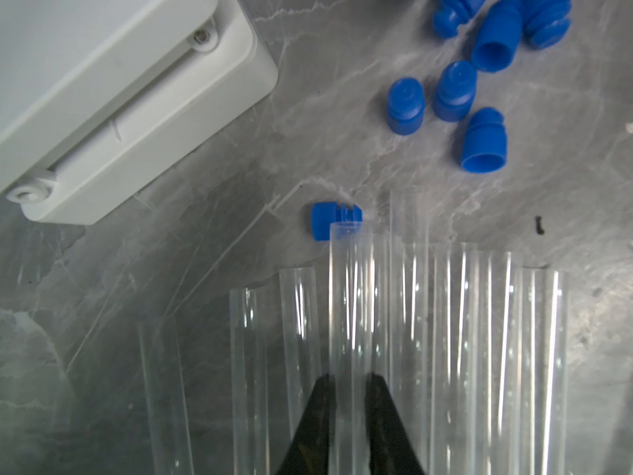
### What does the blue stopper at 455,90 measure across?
1.4 cm

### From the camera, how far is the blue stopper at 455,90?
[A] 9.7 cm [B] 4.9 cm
[A]

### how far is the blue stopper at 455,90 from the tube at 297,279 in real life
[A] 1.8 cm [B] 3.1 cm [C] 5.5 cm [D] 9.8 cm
[D]

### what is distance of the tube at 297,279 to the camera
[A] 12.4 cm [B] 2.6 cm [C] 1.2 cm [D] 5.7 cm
[A]

